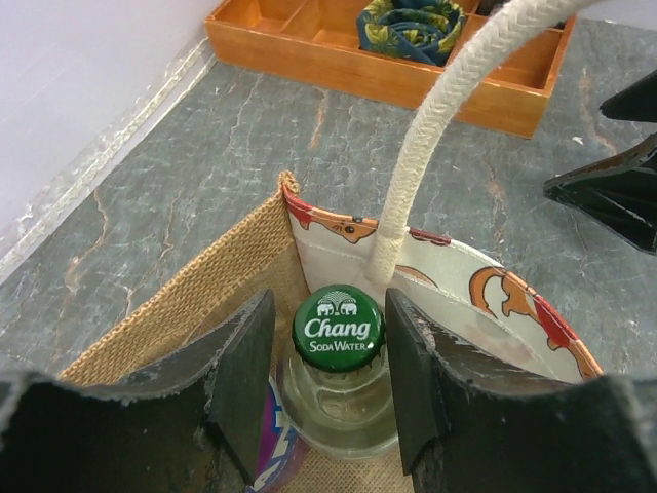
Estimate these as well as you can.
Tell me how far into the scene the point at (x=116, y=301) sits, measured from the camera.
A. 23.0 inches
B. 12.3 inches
B
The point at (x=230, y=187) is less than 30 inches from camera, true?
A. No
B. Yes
B
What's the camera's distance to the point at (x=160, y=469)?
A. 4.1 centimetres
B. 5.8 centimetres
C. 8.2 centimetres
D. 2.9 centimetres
B
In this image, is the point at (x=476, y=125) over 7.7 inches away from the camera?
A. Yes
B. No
A
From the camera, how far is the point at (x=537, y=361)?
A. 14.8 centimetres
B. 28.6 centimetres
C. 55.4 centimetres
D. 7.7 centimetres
A
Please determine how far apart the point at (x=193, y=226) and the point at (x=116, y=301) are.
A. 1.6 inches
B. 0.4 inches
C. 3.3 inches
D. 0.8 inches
C
